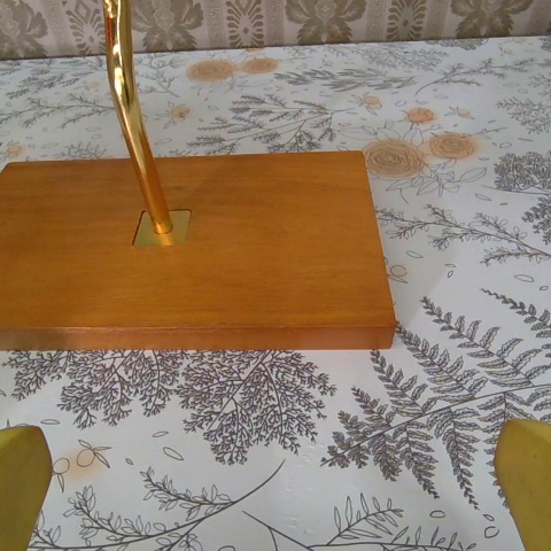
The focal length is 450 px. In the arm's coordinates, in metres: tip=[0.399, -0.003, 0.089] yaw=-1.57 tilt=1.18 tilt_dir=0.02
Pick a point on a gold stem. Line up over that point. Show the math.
Gold stem: at (133, 114)
Going straight down, the gripper lands at: (284, 534)
Gap right in the image ≈ -0.052 m
Gap up in the image ≈ 0.130 m
Image right, in the arm's axes = (cos(yaw), sin(yaw)) = (cos(-1.57), sin(-1.57)) = (0.001, -1.000)
Image up, in the arm's axes = (-sin(yaw), cos(yaw)) = (1.000, 0.001)
Move = gap right * image right + gap up * image up = -0.052 * (0.001, -1.000) + 0.130 * (1.000, 0.001) = (0.130, 0.052) m
Goal = tip + move = (0.399, -0.003) + (0.130, 0.052) = (0.529, 0.049) m
Length of the move = sqrt(0.130^2 + 0.052^2) = 0.140 m
Lined up already (within 0.02 m)? 0.140 >= 0.02, so no
